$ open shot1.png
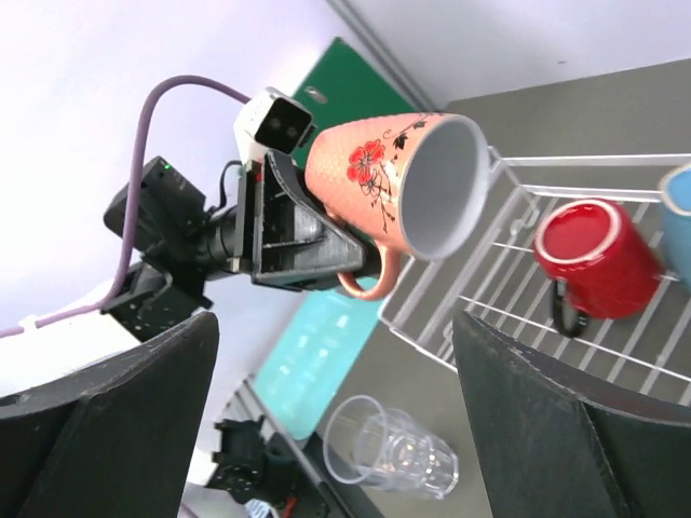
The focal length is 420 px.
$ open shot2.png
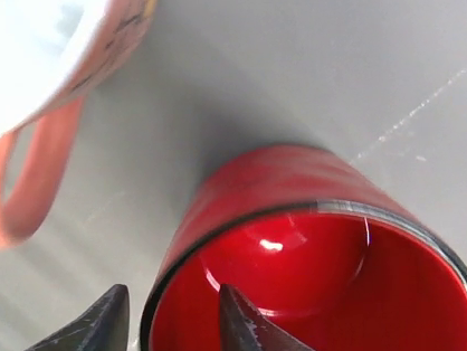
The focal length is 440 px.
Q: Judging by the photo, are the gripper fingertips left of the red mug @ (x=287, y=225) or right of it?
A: Left.
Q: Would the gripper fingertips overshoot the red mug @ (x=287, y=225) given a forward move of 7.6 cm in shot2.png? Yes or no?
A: Yes.
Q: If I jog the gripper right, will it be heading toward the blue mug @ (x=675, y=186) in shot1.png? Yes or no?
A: Yes.
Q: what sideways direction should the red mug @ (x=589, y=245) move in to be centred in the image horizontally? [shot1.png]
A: Left.
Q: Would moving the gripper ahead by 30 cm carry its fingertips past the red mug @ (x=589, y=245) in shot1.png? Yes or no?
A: Yes.
